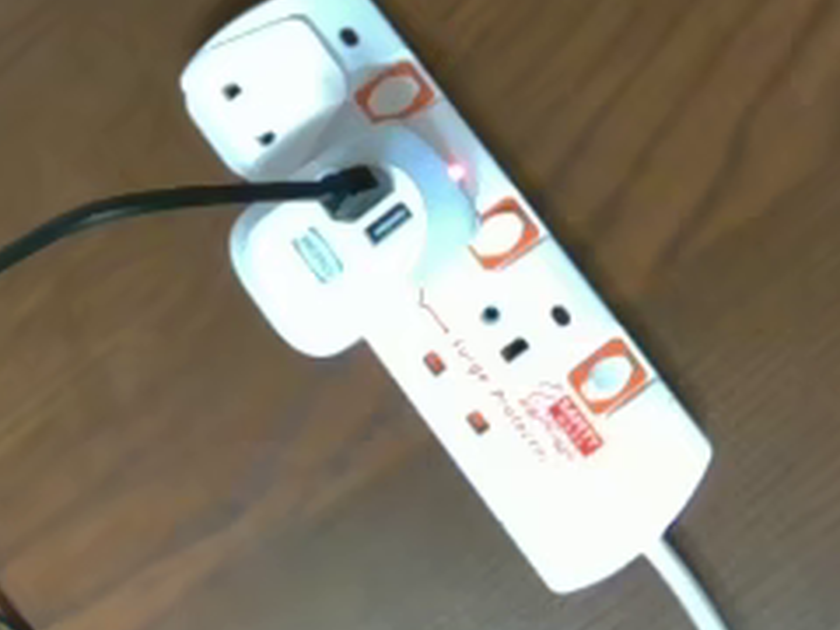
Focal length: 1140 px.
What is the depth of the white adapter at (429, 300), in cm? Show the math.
Physical size ≈ 20.8 cm
Edge pixels: (220, 30), (631, 561)
Apparent size = √((631 - 220)² + (561 - 30)²) = 671 px
Depth = focal length · physical size / apparent size = 1140 · 20.8 / 671 = 35.3 cm
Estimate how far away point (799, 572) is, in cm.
35.5
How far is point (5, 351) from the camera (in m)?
0.403
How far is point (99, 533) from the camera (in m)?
0.396
